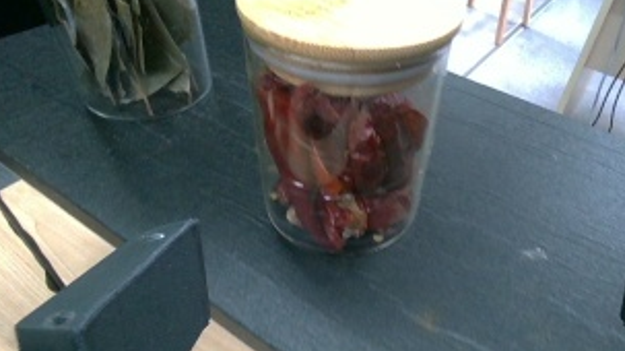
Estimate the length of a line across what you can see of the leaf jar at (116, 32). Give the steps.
Real size ≈ 5.5 cm
Edge pixels: (70, 41), (199, 17)
Apparent size = √((199 − 70)² + (41 − 17)²) = 131 px
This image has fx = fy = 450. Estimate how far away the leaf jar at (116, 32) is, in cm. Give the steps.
Depth = focal length × real size ÷ apparent size = 450 × 5.5 ÷ 131 = 18.9 cm
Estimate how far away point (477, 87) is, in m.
0.263
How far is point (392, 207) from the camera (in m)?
0.162
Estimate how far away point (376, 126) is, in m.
0.134
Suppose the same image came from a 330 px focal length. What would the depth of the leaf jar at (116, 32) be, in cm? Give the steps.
Depth = focal length × real size ÷ apparent size = 330 × 5.5 ÷ 131 = 13.9 cm
